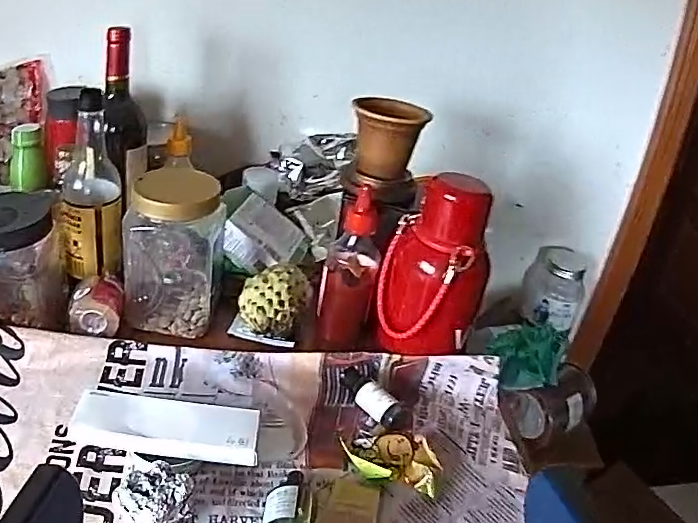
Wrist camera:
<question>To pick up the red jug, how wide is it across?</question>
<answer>Looks like 10.2 centimeters.</answer>
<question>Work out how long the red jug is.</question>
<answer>It comes to about 18.0 centimeters.</answer>
